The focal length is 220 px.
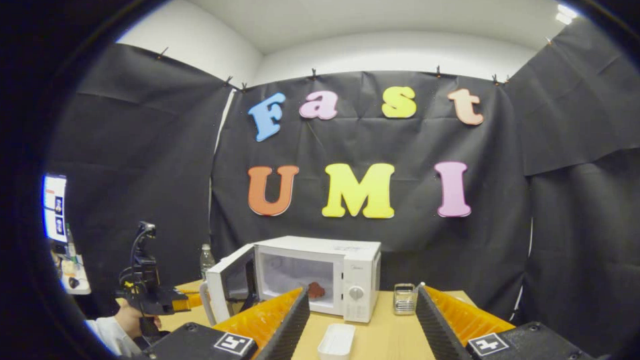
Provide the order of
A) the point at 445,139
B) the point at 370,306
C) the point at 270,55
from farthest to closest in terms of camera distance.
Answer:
the point at 270,55
the point at 445,139
the point at 370,306

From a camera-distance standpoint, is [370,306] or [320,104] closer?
[370,306]

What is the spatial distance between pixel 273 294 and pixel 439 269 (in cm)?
77.2

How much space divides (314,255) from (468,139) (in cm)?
99.4

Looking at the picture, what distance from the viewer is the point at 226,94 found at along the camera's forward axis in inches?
53.14

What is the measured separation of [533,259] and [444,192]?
0.638 m

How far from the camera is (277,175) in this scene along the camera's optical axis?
1.214m

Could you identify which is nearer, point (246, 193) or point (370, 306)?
point (370, 306)

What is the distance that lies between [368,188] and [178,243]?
1114 mm

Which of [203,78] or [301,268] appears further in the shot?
[203,78]

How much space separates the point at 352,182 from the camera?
110.1cm

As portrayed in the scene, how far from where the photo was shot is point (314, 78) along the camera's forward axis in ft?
4.427

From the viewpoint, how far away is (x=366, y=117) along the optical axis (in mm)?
1165

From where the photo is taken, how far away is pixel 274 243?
2.521 ft

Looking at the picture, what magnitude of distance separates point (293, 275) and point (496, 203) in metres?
1.075

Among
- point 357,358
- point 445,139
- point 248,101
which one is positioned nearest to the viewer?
point 357,358

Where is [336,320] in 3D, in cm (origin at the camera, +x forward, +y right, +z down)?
(54.3, 3.3, 49.8)

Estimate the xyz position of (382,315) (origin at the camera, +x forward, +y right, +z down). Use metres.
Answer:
(0.557, 0.193, 0.509)

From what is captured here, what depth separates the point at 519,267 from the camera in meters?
0.636

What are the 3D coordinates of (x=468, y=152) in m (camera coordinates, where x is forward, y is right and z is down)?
(0.903, 0.743, -0.188)

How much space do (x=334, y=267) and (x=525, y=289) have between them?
3.358 ft

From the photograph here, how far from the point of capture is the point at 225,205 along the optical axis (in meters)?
1.255

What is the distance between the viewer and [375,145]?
1.113 metres
